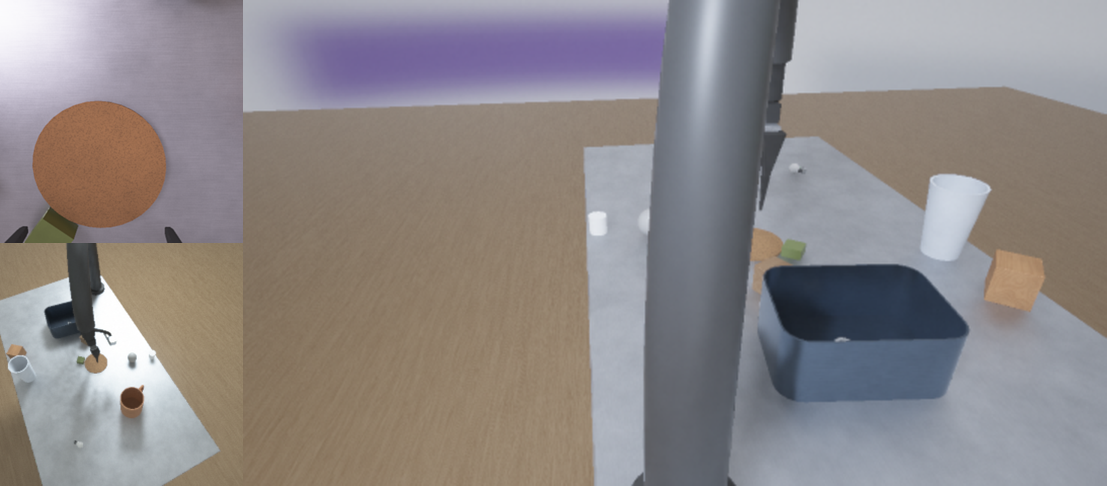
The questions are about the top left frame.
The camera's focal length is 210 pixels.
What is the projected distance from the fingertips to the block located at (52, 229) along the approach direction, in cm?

5

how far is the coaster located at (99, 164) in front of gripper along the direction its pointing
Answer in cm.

6

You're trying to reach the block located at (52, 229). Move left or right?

left

